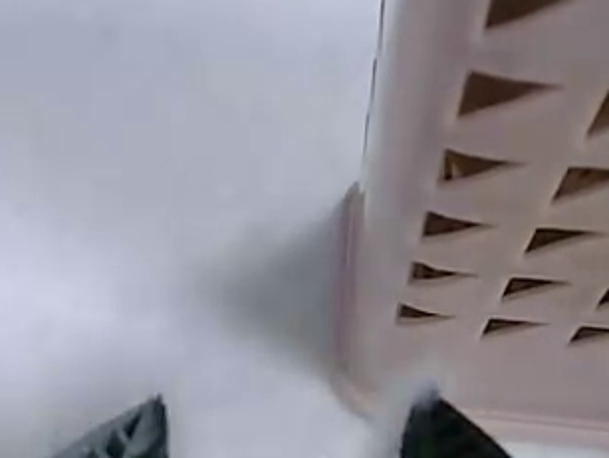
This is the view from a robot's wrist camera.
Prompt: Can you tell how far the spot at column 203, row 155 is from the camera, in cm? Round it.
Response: around 24 centimeters

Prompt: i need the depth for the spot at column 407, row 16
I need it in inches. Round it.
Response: around 4 inches

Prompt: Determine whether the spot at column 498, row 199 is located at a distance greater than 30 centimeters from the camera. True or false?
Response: false

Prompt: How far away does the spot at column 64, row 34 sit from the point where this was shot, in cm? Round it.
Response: around 27 centimeters

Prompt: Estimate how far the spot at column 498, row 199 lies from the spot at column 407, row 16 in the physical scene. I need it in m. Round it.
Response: around 0.03 meters

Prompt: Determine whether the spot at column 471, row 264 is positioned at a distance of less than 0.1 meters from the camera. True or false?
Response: false

